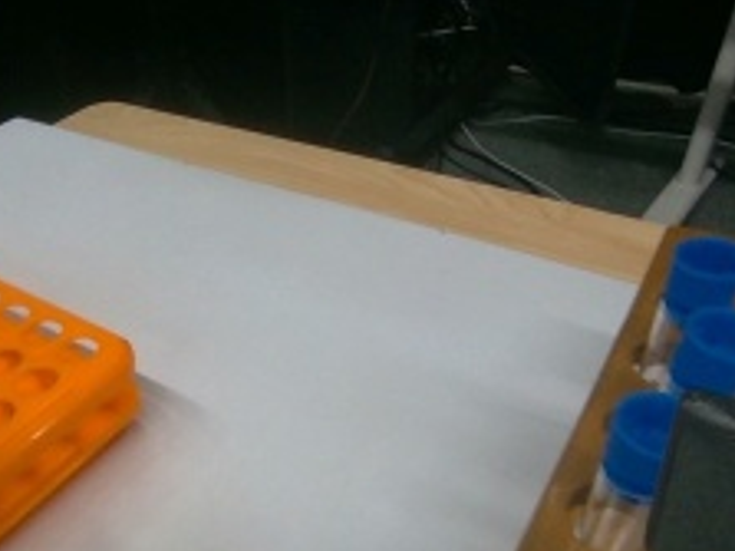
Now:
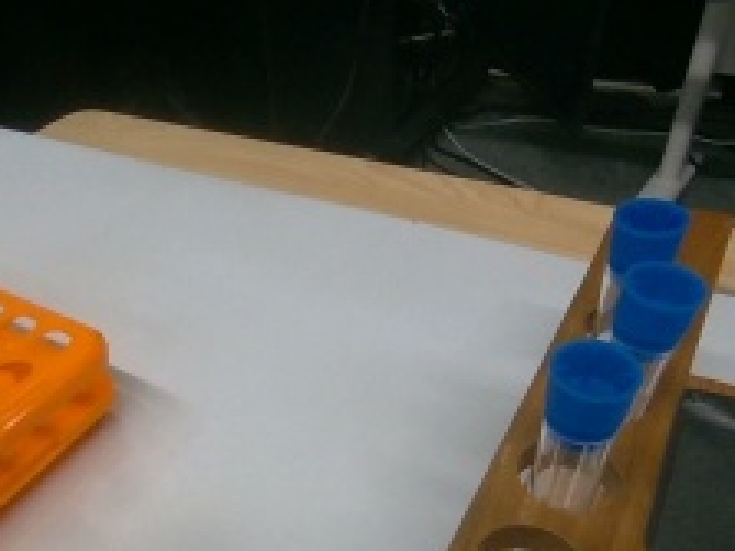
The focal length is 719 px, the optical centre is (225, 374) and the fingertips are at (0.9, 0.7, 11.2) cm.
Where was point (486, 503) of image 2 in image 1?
[534, 547]
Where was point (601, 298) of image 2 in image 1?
[652, 333]
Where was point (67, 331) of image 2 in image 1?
[94, 338]
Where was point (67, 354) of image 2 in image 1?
[95, 362]
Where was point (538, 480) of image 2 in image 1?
[589, 527]
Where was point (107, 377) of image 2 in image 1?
[133, 385]
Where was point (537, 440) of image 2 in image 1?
[589, 485]
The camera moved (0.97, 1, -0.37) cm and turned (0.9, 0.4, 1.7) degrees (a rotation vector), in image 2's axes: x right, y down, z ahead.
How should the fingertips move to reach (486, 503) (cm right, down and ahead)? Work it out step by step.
In image 1: (534, 547)
Lens distortion: small
With the camera's turn undone = (534, 547) rotated by (-0.9, -0.4, -1.7) degrees = (534, 549)
Disparity in x = 534 − 486 = 48 px
Pixels from centre = 534 − 225 = 309 px
Depth = (focal length × move right − pixels from centre × move ahead) / disparity = (719 × 0.97 − 309 × (-0.37)) / 48 = (697.43 − (-114.33)) / 48 = 811.76 / 48 = 16.9 cm
Right of the camera = (x − centre x) × depth / focal length = (486 − 225) × 16.9 / 719 = 6.1 cm
Down from the camera = (y − centre y) × depth / focal length = (503 − 374) × 16.9 / 719 = 3.0 cm
From the fingertips = (right, down, depth) − fingertips = (6.1, 3.0, 16.9) − (0.9, 0.7, 11.2) = (5.2, 2.3, 5.7) cm
Between the fingers? no
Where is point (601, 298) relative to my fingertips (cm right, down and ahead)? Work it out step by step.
In image 1: (652, 333)
Lens distortion: small
With the camera's turn undone = (652, 333) rotated by (-0.9, -0.4, -1.7) degrees = (644, 332)
Disparity in x = 644 − 601 = 43 px
Pixels from centre = 644 − 225 = 419 px
Depth = (focal length × move right − pixels from centre × move ahead) / disparity = (719 × 0.97 − 419 × (-0.37)) / 43 = (697.43 − (-155.03)) / 43 = 852.46 / 43 = 19.8 cm
Right of the camera = (x − centre x) × depth / focal length = (601 − 225) × 19.8 / 719 = 10.4 cm
Down from the camera = (y − centre y) × depth / focal length = (298 − 374) × 19.8 / 719 = -2.1 cm
From the fingertips = (right, down, depth) − fingertips = (10.4, -2.1, 19.8) − (0.9, 0.7, 11.2) = (9.5, -2.8, 8.6) cm
Between the fingers? no
